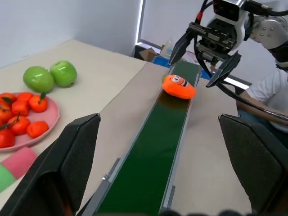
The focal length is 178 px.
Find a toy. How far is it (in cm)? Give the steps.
Position in the image: (179, 86)
Opposite edges: (163, 80), (195, 96)
Size in pixels = sqrt((195 - 163)^2 + (96 - 80)^2) = 36 px
True size ≈ 8.7 cm
Depth = focal length * true size / size in pixels = 178 * 8.7 / 36 = 43.0 cm
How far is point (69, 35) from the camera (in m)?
0.803
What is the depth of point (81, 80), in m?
0.575
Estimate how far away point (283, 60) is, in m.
0.338
